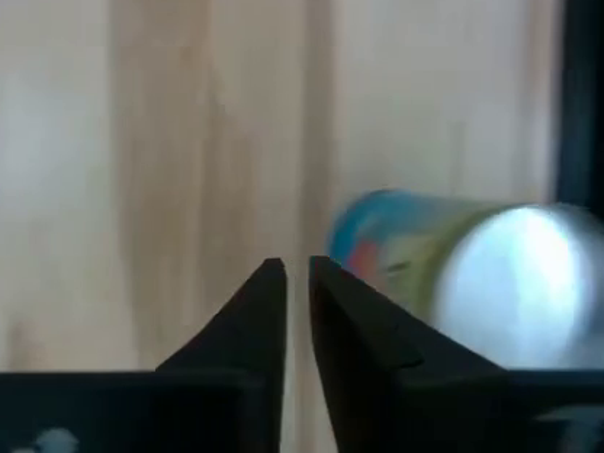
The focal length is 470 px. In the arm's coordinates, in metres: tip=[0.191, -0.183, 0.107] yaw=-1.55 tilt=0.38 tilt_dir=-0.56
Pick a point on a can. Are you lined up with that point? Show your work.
Can: pixel (491, 266)
Going straight down, the gripper lands at: (222, 228)
Error right in the picture ≈ 0.070 m
Error up in the picture ≈ -0.004 m
Picture right, in the arm's axes = (cos(yaw), sin(yaw)) = (cos(-1.55), sin(-1.55)) = (0.021, -1.000)
Picture up, in the arm's axes = (-sin(yaw), cos(yaw)) = (1.000, 0.021)
Move = error right × picture right + error up × picture up = 0.070 × (0.021, -1.000) + (-0.004) × (1.000, 0.021) = (-0.003, -0.070) m
New position = tip + move = (0.191, -0.183) + (-0.003, -0.070) = (0.188, -0.253) m
Distance to move = √((-0.003)² + (-0.070)²) = 0.070 m
Lined up (within 0.02 m)? 0.070 ≥ 0.02, so no
